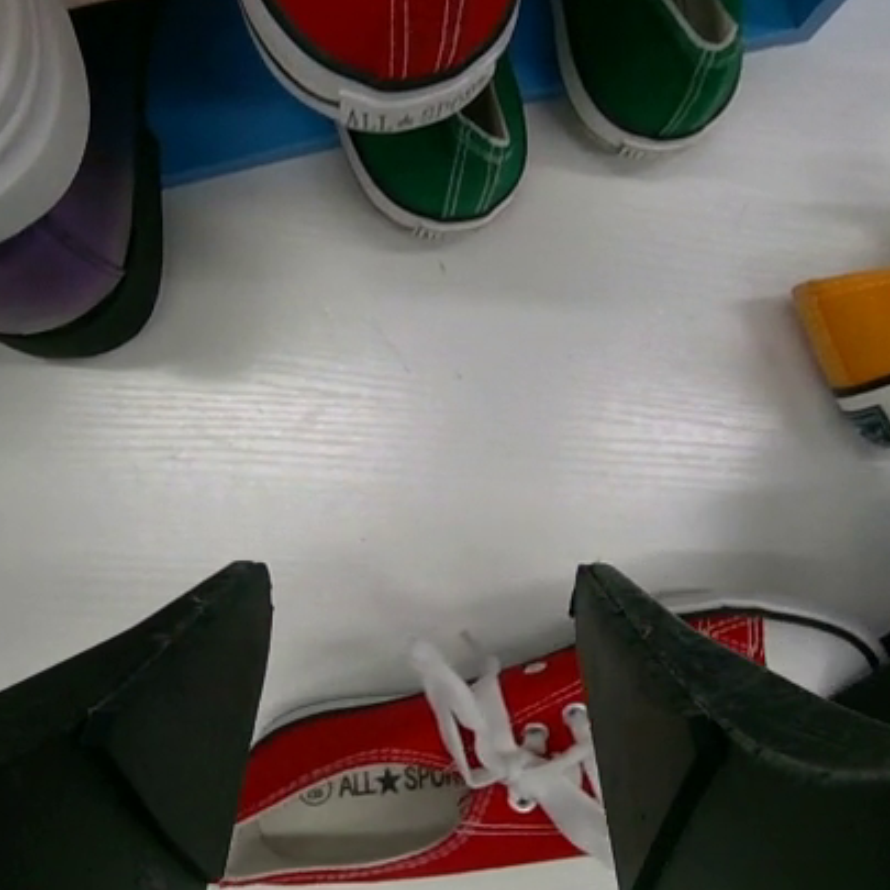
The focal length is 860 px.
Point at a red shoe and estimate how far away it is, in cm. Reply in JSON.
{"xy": [383, 34], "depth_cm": 17.1}
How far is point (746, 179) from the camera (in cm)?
36.1
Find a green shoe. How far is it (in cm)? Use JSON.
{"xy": [647, 12], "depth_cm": 28.1}
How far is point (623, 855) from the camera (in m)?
0.108
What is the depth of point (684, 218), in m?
0.359
